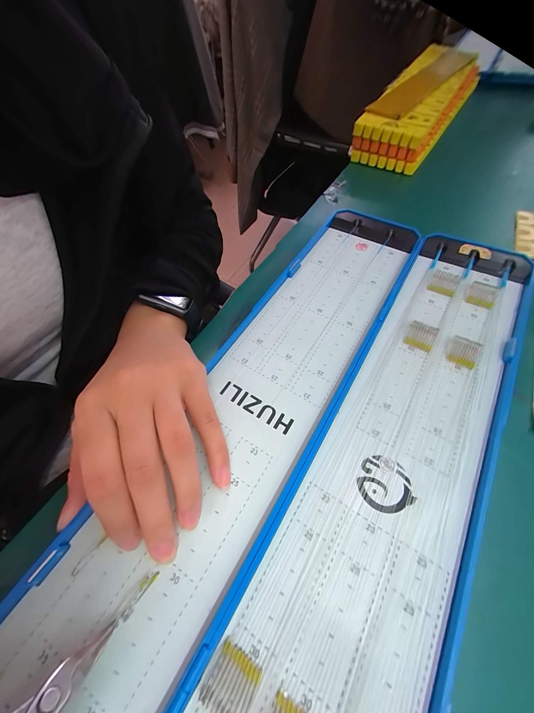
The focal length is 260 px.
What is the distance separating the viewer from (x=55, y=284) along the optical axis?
17.2cm

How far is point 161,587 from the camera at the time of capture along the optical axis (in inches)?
5.02

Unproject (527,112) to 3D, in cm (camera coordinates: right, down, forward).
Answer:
(48.1, -45.1, 48.2)

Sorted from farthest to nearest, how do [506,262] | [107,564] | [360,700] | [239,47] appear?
[239,47] → [506,262] → [107,564] → [360,700]

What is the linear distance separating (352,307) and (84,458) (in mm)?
197

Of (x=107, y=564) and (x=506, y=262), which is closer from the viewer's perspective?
(x=107, y=564)

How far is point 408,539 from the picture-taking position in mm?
132

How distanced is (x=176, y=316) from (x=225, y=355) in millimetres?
60

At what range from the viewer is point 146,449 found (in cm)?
12.3

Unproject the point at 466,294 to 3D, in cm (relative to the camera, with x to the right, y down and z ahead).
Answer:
(16.0, -4.9, 20.8)

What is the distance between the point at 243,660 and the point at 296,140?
906mm

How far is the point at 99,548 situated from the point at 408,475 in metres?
0.169

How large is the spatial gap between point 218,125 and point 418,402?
6.821ft

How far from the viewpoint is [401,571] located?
12.6 cm

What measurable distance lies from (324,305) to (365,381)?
72 millimetres

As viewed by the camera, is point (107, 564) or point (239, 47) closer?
point (107, 564)

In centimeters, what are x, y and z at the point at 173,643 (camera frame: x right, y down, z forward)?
(-4.2, 12.9, 11.8)

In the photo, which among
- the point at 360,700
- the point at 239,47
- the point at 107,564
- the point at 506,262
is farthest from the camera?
the point at 239,47

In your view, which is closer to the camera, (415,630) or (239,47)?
(415,630)

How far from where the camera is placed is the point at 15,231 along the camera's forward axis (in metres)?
0.145

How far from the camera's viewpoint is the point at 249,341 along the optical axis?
19.7cm

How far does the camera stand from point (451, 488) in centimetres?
14.2

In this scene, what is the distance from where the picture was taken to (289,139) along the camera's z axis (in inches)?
27.36
